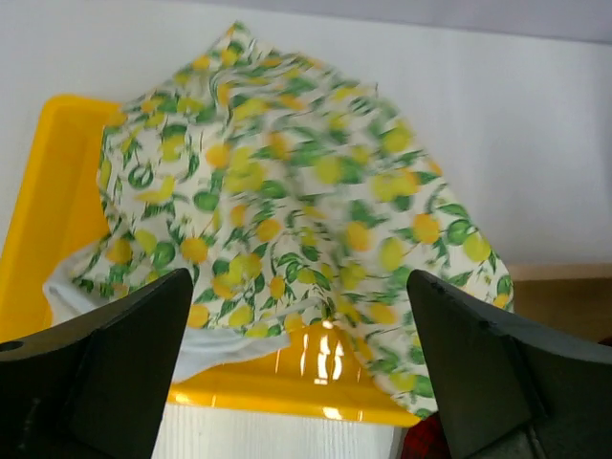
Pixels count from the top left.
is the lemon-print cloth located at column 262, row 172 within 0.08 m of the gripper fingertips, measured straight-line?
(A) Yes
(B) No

(B) No

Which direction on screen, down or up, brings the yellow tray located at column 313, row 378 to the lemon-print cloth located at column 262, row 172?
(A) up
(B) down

(A) up

